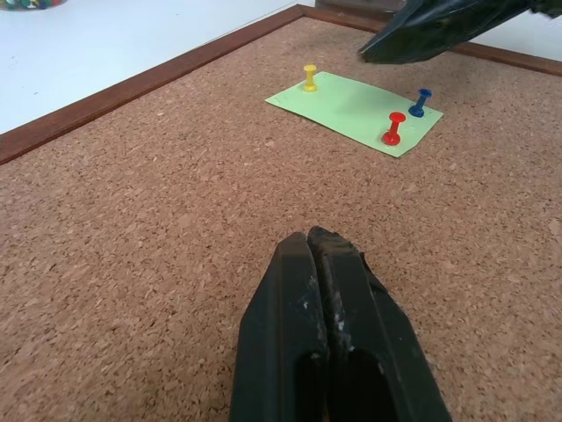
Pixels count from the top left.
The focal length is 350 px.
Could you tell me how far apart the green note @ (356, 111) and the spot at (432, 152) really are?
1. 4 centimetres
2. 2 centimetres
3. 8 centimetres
1.
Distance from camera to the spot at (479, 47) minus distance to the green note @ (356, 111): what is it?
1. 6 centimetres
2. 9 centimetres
1.
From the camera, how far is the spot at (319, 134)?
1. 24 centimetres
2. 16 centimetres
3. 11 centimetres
2.
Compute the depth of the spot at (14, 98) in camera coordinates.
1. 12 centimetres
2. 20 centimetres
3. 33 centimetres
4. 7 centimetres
2.
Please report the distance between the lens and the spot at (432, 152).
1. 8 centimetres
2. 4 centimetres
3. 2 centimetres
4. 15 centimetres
4.
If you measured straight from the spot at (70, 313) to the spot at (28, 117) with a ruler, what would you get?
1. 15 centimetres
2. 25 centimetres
1.
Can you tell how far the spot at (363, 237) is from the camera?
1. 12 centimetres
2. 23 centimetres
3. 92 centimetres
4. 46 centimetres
1.
